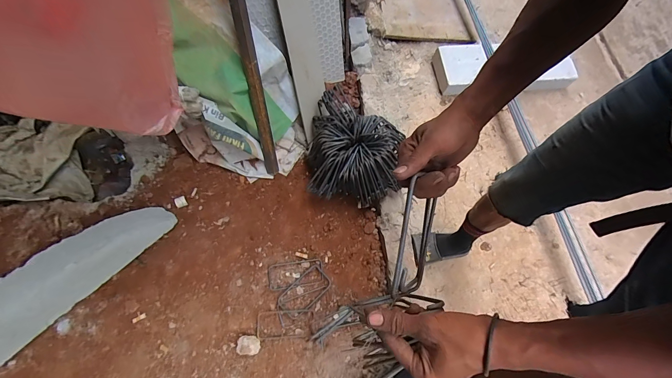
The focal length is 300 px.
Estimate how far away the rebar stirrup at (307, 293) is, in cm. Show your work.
Opposite edges: (280, 314), (325, 273)
Actual size ≈ 16.7 cm
Size in pixels = √((325 - 280)² + (314 - 273)²) = 61 px
Depth = focal length × actual size / size in pixels = 300 × 16.7 / 61 = 82.1 cm
